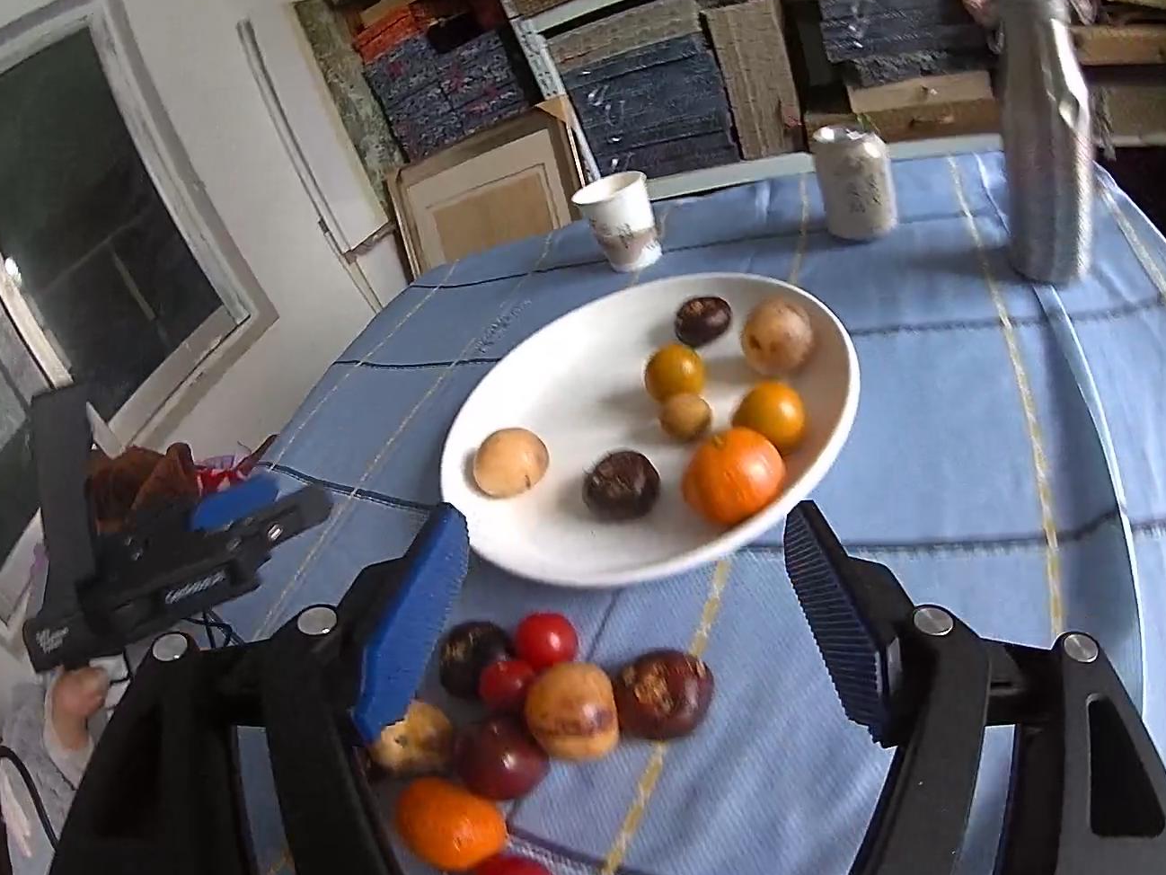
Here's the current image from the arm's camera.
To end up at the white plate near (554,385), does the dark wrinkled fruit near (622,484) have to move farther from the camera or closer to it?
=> farther
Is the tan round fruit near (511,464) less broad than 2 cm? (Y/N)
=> N
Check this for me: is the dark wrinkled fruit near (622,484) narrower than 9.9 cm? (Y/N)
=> Y
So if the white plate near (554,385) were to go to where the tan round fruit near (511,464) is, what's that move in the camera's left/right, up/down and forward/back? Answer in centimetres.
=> left 1.4 cm, then down 4.3 cm, then back 8.7 cm
